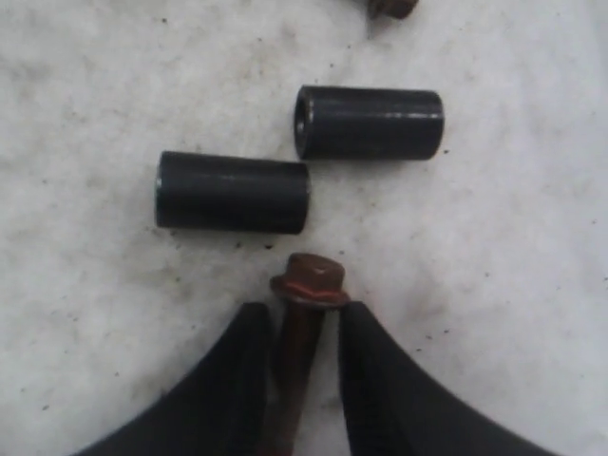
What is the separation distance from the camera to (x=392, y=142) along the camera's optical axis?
0.365ft

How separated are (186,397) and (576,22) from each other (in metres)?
0.143

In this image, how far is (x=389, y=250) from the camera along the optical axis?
0.421 feet

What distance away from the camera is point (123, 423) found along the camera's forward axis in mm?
116

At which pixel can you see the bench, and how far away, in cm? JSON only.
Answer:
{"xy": [494, 286], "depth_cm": 13.6}

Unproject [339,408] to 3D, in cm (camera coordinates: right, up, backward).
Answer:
(1.0, -5.5, -12.8)

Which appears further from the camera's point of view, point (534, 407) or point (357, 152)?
point (534, 407)

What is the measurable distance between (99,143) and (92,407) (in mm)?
63

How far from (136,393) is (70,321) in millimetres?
24

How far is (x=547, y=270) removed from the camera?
140 millimetres

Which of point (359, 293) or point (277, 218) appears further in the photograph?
point (359, 293)

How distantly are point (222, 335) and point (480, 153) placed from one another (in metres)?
0.086

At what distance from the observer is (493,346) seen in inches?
5.41

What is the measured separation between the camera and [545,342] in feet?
0.463

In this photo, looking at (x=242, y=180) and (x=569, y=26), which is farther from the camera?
(x=569, y=26)

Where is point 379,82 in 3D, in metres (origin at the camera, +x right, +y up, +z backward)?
(0.020, 0.033, -0.124)

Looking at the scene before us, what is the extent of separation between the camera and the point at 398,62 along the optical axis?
0.410 ft

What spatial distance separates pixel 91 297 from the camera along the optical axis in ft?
0.368
